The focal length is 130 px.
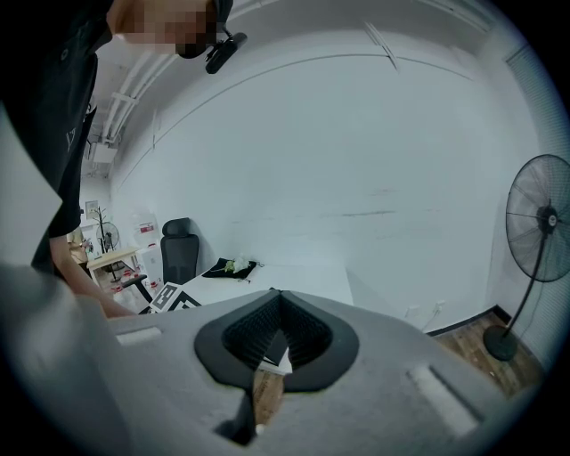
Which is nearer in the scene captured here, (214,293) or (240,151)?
(214,293)

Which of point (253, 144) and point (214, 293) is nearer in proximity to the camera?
point (214, 293)

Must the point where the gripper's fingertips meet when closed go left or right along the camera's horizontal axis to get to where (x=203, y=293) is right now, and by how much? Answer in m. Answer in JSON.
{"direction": "left", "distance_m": 0.397}

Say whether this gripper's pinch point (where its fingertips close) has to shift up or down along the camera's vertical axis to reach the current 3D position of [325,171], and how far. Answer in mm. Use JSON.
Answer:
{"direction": "up", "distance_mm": 343}

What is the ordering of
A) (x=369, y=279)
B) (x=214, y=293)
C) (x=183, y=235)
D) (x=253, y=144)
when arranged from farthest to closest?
(x=183, y=235) > (x=253, y=144) > (x=369, y=279) > (x=214, y=293)

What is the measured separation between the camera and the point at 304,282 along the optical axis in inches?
25.04

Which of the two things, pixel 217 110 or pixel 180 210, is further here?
pixel 180 210

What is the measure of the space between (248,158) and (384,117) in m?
0.853

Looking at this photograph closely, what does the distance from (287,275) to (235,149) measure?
34.65 inches

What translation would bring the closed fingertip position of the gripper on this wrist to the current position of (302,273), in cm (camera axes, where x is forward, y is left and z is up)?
(61.8, -13.1, -22.1)

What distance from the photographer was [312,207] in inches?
28.82

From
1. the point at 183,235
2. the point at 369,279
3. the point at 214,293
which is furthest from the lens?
the point at 183,235

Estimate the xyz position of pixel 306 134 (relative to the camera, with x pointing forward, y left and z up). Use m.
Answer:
(0.670, -0.150, 0.516)

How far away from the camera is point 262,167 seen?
78.7 cm

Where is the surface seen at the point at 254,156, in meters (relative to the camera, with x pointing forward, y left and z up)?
(0.791, 0.164, 0.437)

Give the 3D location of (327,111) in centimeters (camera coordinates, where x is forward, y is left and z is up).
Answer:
(60.7, -26.7, 64.4)

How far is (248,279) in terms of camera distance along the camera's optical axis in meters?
0.733

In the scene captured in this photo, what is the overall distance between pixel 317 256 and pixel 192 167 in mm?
1202

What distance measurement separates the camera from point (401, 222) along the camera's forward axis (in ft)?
1.910

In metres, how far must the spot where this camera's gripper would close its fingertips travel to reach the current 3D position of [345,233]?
0.691

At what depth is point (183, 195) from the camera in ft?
3.524

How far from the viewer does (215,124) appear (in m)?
0.849

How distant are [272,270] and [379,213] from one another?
700mm

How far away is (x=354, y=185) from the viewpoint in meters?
0.639

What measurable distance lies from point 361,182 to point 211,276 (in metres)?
1.040

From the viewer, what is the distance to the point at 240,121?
30.83 inches

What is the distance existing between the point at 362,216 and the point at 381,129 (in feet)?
1.642
